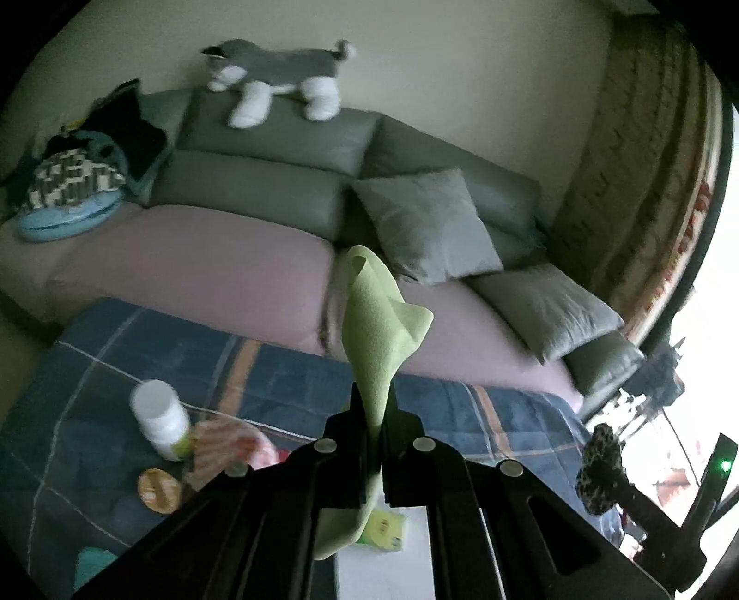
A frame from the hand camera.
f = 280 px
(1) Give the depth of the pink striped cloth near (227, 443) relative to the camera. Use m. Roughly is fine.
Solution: 0.25 m.
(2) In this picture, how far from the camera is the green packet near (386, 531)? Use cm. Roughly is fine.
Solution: 24 cm.
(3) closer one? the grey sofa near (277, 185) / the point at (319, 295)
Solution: The point at (319, 295).
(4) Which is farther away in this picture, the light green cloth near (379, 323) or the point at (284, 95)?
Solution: The point at (284, 95).
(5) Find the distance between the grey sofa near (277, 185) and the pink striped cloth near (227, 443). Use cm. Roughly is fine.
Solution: 82 cm.
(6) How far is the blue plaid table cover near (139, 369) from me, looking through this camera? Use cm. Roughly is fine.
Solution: 30 cm.
